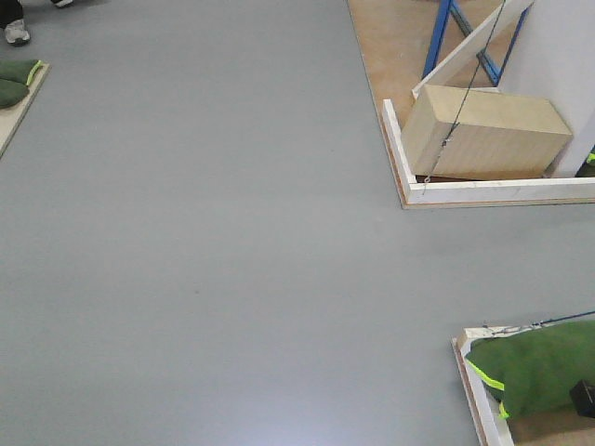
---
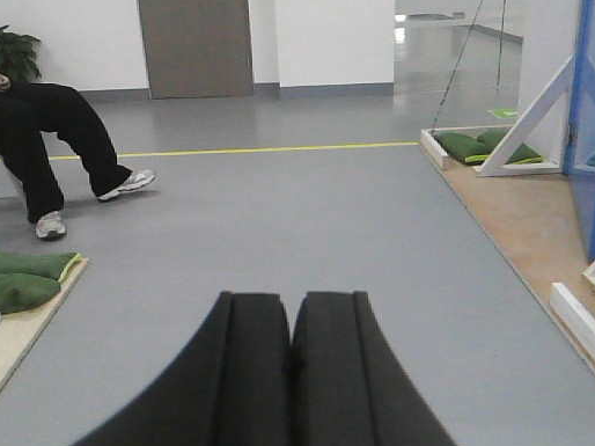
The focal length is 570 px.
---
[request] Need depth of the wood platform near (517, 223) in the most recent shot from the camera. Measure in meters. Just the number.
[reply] 2.30
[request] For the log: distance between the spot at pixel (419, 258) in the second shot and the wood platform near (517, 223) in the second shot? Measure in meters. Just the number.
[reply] 0.50
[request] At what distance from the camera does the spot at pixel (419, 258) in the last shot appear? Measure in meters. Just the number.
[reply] 2.08
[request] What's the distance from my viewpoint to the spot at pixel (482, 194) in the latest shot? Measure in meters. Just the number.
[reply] 2.59
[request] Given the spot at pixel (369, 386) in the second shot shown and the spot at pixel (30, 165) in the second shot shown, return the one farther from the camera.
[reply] spot at pixel (30, 165) in the second shot shown
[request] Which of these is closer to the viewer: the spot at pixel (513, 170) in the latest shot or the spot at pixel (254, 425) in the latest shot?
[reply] spot at pixel (254, 425) in the latest shot
